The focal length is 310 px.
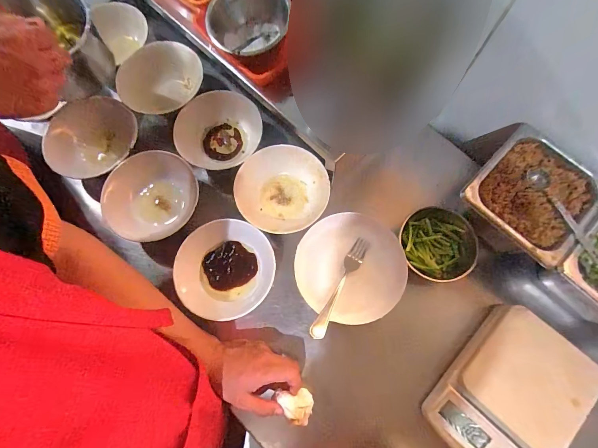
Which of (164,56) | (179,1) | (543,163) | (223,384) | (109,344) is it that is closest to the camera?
(109,344)

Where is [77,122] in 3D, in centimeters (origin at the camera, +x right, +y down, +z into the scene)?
(-38.8, -17.8, 54.4)

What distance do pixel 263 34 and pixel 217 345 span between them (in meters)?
0.49

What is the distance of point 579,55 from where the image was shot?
49.8 centimetres

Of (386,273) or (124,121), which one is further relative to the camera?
(124,121)

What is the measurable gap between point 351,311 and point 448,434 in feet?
0.70

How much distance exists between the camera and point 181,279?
1.646 feet

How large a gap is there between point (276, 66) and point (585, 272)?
0.58 metres

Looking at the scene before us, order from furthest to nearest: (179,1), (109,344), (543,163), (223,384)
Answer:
(179,1) > (543,163) > (223,384) > (109,344)

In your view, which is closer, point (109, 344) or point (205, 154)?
point (109, 344)

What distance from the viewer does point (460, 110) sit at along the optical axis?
57.5 centimetres

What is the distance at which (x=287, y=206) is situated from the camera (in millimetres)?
546

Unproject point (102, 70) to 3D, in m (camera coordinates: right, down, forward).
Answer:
(-0.336, -0.262, 0.531)

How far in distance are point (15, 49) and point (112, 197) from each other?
0.24 meters

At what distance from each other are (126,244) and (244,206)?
0.21 m

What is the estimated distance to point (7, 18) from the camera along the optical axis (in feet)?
1.08

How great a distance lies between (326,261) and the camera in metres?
0.49

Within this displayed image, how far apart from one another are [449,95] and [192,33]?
18.24 inches

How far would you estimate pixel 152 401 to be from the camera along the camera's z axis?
1.051 ft

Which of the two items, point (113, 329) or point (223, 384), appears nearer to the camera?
point (113, 329)

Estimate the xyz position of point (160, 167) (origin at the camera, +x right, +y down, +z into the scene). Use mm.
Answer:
(-242, -99, 541)

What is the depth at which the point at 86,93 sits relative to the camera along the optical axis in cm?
52.2

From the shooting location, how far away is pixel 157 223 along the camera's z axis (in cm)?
55.4
